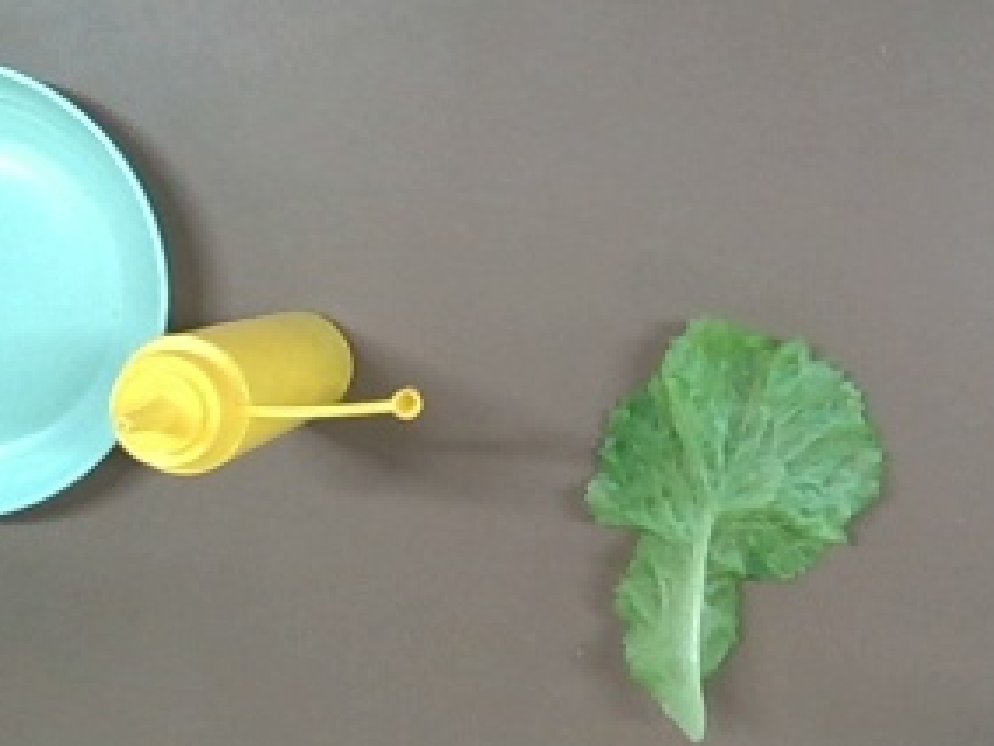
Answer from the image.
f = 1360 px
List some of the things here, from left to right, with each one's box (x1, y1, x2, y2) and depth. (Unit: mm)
1. yellow squeeze bottle: [108, 312, 424, 476]; 445 mm
2. green lettuce leaf: [584, 319, 882, 742]; 578 mm

